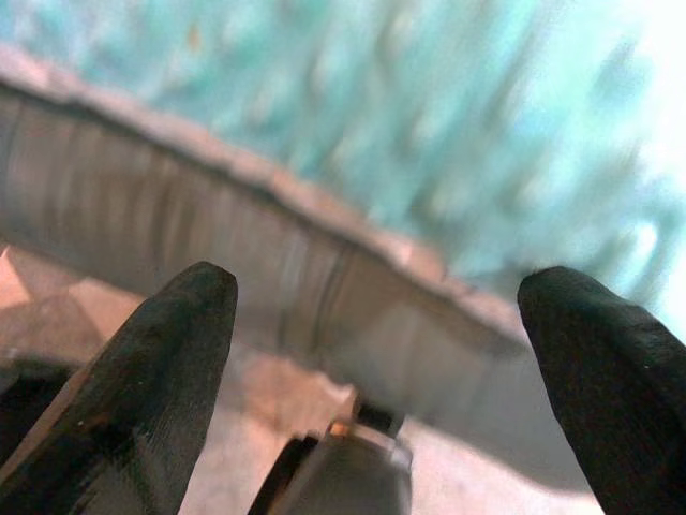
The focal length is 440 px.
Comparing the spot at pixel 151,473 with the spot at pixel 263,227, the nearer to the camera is the spot at pixel 151,473.
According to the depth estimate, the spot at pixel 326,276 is 169 mm from the camera.
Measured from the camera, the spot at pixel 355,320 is 172 mm away.
